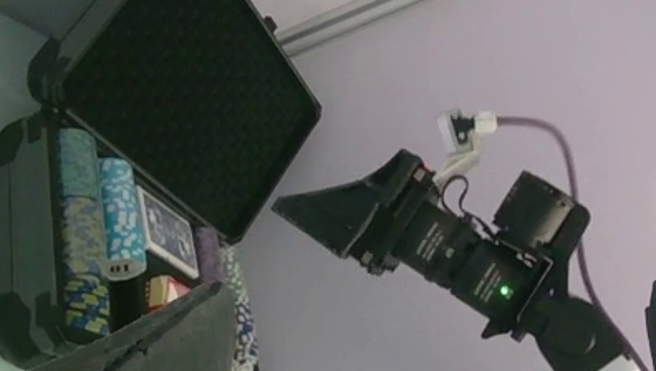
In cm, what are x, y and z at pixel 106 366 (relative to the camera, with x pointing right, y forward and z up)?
(-2.9, 10.2, -2.5)

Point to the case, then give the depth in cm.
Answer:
(30, 257), 54.4 cm

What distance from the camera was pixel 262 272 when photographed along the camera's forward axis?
97.1 cm

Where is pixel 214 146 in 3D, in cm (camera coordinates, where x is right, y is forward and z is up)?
(-11.7, 79.5, 4.1)

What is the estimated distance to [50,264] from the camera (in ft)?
1.758

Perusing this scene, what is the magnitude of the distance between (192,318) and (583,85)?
855 millimetres

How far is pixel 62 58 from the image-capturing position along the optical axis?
62.7 cm

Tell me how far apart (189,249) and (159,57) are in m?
0.190

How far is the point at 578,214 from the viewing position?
0.549 m

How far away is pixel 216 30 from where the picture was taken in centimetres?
73.5

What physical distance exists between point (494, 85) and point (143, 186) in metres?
0.462

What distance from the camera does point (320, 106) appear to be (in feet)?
2.988

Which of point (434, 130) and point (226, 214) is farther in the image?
point (434, 130)

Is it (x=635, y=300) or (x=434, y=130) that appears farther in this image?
(x=434, y=130)

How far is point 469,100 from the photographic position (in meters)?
0.928

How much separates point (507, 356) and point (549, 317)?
0.369 meters

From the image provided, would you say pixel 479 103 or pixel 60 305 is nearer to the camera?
pixel 60 305

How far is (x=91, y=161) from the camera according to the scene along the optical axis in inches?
24.11
